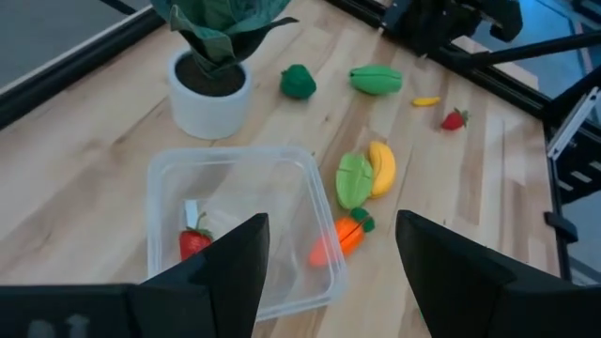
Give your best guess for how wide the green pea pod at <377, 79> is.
4.8 cm
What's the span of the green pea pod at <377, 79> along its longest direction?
8.8 cm
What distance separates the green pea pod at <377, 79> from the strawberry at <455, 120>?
16.3 cm
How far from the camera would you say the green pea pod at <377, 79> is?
51.5 cm
